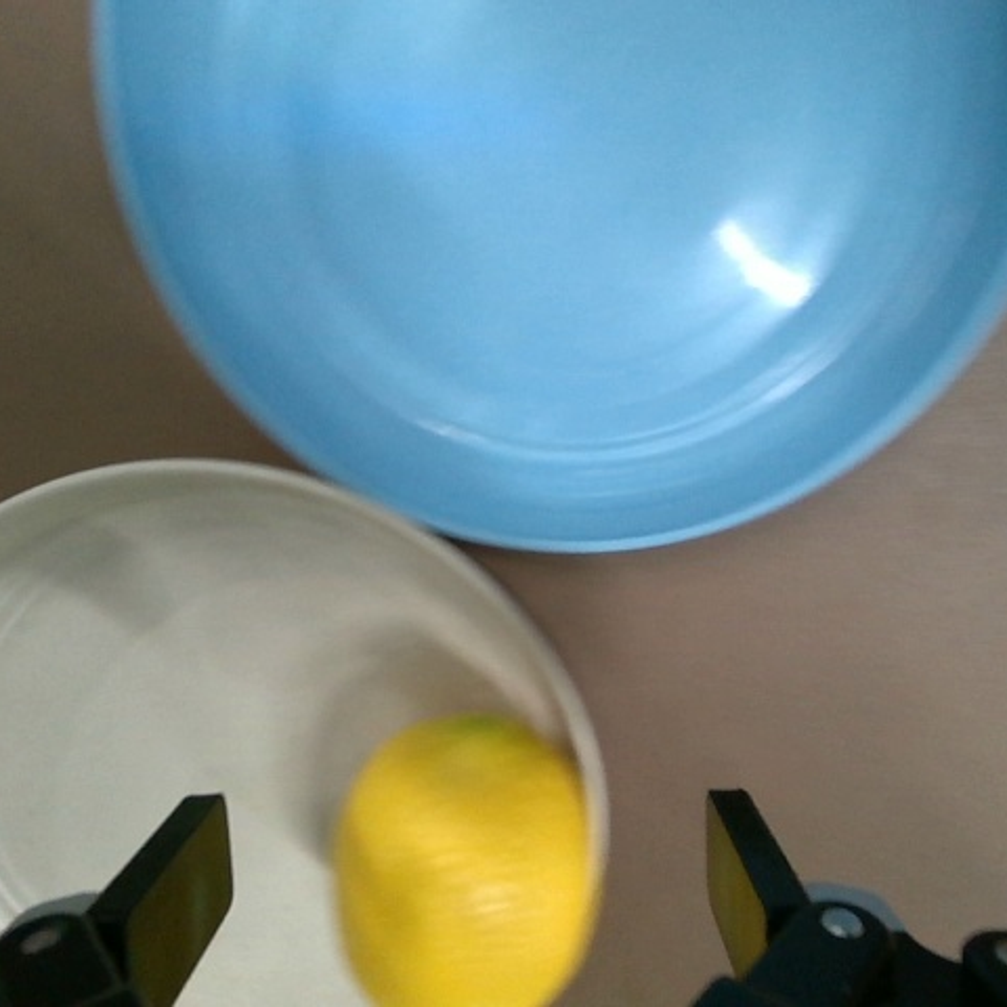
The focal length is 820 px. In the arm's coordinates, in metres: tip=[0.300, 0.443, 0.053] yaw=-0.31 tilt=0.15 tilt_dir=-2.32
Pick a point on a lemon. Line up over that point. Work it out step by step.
Lemon: pixel (468, 856)
Going straight down, the gripper lands at: (478, 758)
Gap right in the image: about -0.001 m
Gap up in the image: about -0.015 m
Image right, in the arm's axes = (cos(yaw), sin(yaw)) = (cos(-0.31), sin(-0.31)) = (0.952, -0.305)
Image up, in the arm's axes = (-sin(yaw), cos(yaw)) = (0.305, 0.952)
Move = gap right * image right + gap up * image up = -0.001 * (0.952, -0.305) + (-0.015) * (0.305, 0.952) = (-0.006, -0.014) m
New position = tip + move = (0.300, 0.443) + (-0.006, -0.014) = (0.294, 0.429) m
Length of the move = sqrt((-0.006)^2 + (-0.014)^2) = 0.015 m
Already lined up (within 0.02 m)? 0.015 < 0.02, so yes
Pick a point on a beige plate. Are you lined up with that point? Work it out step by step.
Beige plate: pixel (36, 630)
Going straight down, the gripper lands at: (478, 758)
Gap right in the image: about -0.120 m
Gap up in the image: about 0.015 m
Image right, in the arm's axes = (cos(yaw), sin(yaw)) = (cos(-0.31), sin(-0.31)) = (0.952, -0.305)
Image up, in the arm's axes = (-sin(yaw), cos(yaw)) = (0.305, 0.952)
Move = gap right * image right + gap up * image up = -0.120 * (0.952, -0.305) + 0.015 * (0.305, 0.952) = (-0.110, 0.051) m
New position = tip + move = (0.300, 0.443) + (-0.110, 0.051) = (0.190, 0.494) m
Length of the move = sqrt((-0.110)^2 + 0.051^2) = 0.121 m
Lined up (within 0.02 m)? 0.121 >= 0.02, so no
